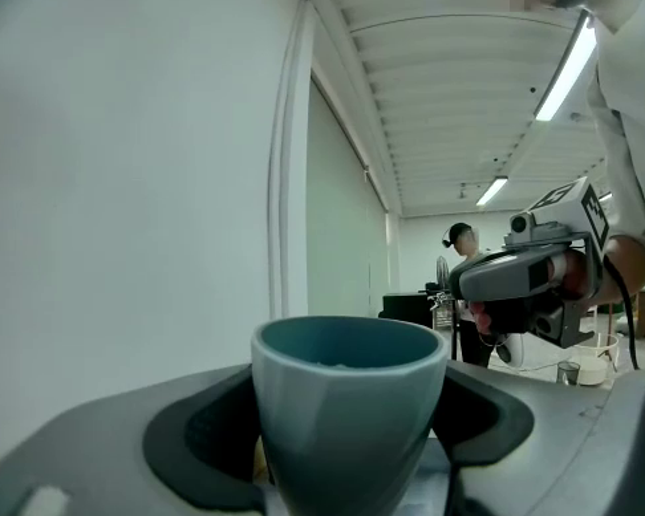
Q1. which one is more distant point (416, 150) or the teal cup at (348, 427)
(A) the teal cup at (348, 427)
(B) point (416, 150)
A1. (B)

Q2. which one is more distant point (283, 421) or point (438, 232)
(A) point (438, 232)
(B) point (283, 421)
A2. (A)

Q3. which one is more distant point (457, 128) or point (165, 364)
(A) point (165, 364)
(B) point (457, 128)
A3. (B)

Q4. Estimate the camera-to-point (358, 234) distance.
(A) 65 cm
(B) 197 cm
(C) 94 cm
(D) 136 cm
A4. (B)

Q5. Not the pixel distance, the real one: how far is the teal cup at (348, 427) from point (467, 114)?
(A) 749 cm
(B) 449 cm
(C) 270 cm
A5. (C)

